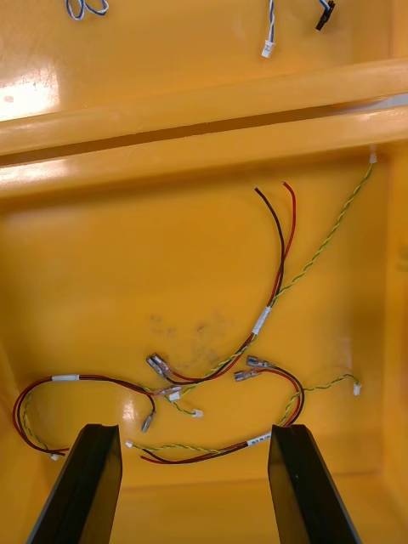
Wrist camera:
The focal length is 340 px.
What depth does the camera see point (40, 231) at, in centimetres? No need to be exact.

24

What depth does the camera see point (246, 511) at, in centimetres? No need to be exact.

28

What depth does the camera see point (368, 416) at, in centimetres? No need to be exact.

28

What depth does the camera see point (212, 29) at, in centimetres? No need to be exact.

20

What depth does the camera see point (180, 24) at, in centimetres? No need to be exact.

20

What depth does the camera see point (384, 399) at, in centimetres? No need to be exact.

27

